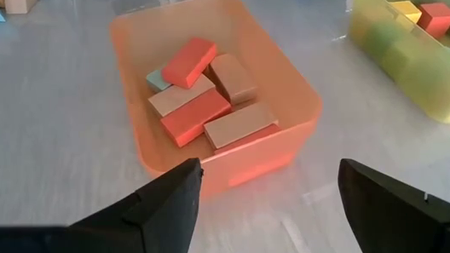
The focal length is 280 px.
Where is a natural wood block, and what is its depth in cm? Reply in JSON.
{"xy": [167, 100], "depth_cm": 26.0}
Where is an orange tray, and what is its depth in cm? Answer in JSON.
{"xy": [152, 31], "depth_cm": 27.6}
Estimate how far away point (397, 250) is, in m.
0.072
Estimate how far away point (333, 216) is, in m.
0.212
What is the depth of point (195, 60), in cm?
27.2
